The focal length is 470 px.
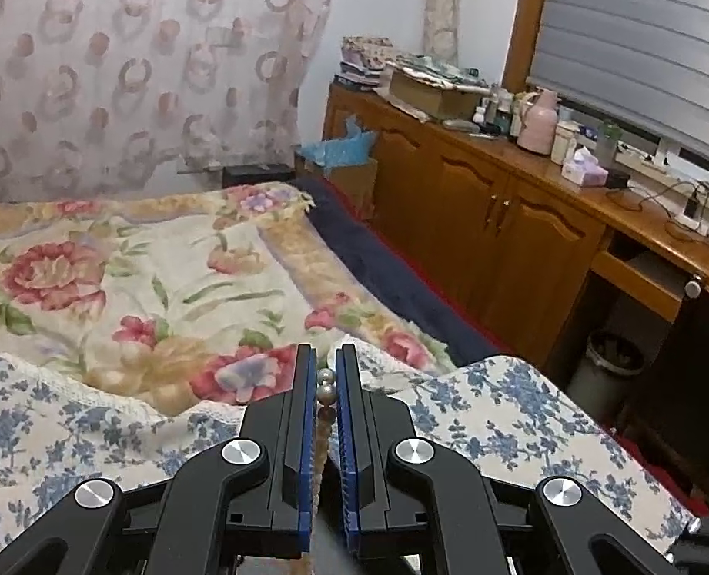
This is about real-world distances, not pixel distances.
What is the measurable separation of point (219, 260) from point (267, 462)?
1.099m

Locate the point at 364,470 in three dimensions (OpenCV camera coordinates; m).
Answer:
(0.002, 0.034, 0.083)

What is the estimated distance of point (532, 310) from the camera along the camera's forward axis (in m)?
1.535

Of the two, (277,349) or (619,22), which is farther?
(619,22)

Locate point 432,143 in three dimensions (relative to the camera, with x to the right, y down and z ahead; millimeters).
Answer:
(306, -553, 1759)

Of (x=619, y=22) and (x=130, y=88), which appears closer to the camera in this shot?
(x=619, y=22)

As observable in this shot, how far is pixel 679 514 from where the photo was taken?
1.191 feet

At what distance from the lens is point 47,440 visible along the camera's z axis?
0.535 metres

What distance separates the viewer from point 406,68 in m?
1.750

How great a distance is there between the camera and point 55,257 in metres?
0.987

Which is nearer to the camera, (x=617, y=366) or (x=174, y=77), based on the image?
(x=617, y=366)

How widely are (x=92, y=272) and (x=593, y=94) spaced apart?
184.6 cm

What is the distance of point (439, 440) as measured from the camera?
0.424 metres

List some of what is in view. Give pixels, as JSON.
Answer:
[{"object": "pale bead necklace", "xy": [320, 457]}]

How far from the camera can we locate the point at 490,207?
159.1cm

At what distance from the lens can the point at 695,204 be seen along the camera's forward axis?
1291mm

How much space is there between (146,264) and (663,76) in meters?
1.810

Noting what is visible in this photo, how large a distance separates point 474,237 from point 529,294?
0.971 feet
